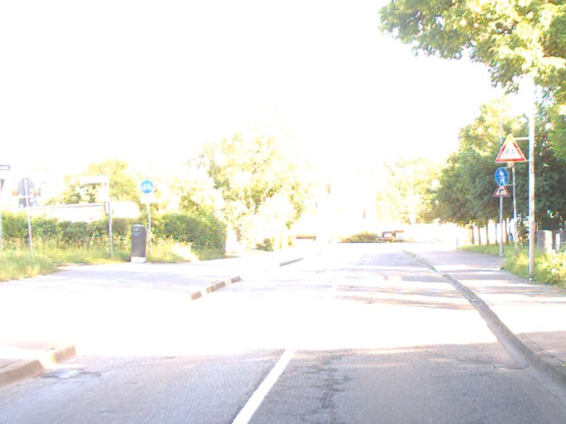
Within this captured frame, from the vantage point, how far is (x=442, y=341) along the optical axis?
15.3 metres

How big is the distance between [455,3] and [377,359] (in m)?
9.13

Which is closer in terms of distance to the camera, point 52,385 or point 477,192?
point 52,385

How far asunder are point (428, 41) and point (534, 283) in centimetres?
879

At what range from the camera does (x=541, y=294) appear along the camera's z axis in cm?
2352

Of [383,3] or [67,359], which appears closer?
[67,359]

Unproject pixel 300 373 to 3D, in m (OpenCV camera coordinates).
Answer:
(0.20, 1.70, 12.02)

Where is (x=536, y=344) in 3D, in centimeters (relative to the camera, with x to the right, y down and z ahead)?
(328, 165, 1384)

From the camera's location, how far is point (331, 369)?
12371 mm

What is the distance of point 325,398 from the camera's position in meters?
10.2

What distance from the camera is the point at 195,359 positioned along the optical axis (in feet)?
45.9

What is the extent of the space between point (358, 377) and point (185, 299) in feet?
43.5

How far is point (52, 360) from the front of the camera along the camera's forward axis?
14.1 meters

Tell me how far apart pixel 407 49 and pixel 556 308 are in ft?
19.1

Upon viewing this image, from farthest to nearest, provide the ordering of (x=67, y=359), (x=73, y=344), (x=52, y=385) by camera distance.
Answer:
(x=73, y=344), (x=67, y=359), (x=52, y=385)

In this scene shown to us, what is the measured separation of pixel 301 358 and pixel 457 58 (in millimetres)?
12241

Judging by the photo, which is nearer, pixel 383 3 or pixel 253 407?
pixel 253 407

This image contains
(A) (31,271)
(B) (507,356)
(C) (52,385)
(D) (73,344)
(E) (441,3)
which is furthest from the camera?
(A) (31,271)

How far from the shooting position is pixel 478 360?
1344cm

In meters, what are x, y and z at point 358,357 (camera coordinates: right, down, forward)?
(0.93, 1.72, 13.48)

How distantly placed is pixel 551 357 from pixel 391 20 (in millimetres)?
11976

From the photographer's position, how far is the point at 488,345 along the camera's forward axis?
14.9m

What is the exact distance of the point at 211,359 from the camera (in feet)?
45.1
